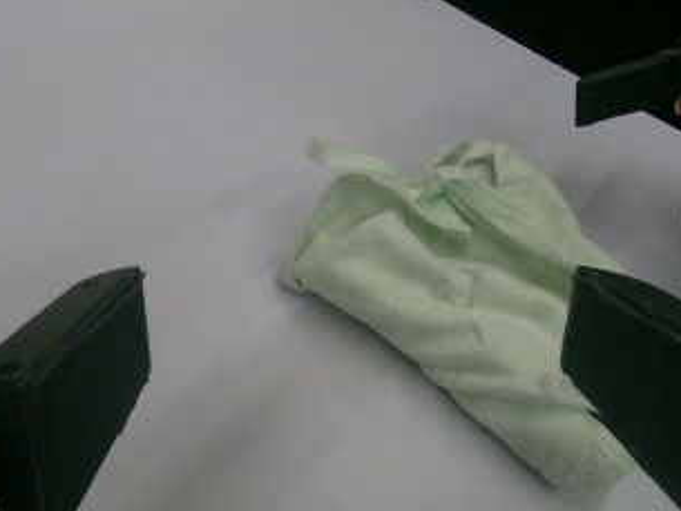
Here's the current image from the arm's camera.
distance to the spot at pixel <333, 130> minus distance to the spot at pixel <344, 311> (centimetres):
8.4
which nearer the spot at pixel <385, 108> vs the spot at pixel <432, 500>:
spot at pixel <432, 500>
camera-to-spot at pixel <222, 266> distance (centimetres):
19.2
distance from camera to the spot at pixel <338, 302> (centimetres):
17.9
distance from camera to the spot at pixel <396, 237> (centimetres):
18.0
